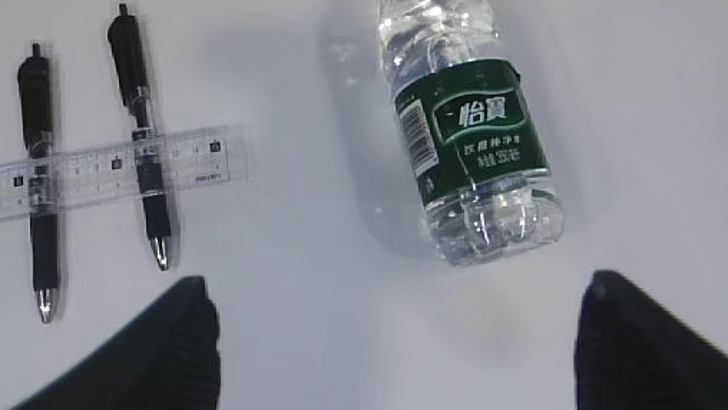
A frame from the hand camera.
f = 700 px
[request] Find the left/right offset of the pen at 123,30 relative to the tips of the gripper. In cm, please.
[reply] 13.7 cm left, roughly.
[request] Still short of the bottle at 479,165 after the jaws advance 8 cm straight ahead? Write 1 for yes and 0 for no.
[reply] 1
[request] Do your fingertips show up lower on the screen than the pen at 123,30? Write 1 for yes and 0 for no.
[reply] 1.
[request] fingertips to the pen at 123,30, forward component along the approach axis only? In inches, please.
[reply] Estimated 10.7 in.
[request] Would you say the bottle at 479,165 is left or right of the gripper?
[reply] My answer: right.
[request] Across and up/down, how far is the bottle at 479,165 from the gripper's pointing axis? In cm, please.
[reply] Move the gripper 4.0 cm right and 5.6 cm down.
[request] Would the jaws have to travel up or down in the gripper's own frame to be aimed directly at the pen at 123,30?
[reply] In gripper coordinates, pointing straight at the pen at 123,30 requires the gripper to move down.
